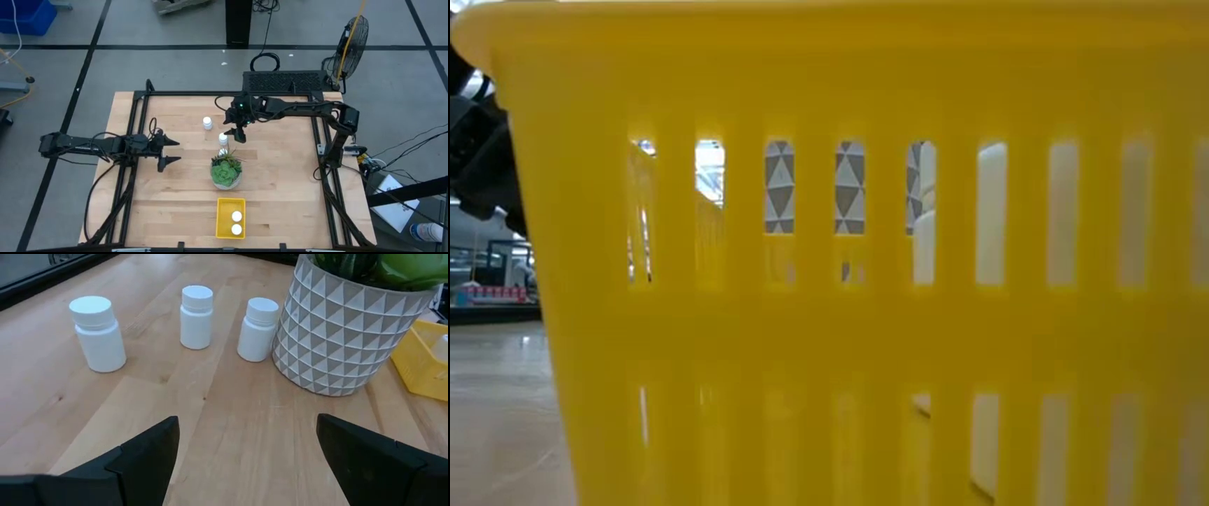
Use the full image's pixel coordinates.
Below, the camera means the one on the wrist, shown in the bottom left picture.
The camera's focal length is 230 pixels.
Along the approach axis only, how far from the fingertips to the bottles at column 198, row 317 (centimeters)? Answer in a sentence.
The approach-axis offset between the TCP and the bottles at column 198, row 317 is 17.3 centimeters.
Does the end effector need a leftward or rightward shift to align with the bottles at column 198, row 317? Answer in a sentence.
With the gripper as reference, the bottles at column 198, row 317 sits to the left.
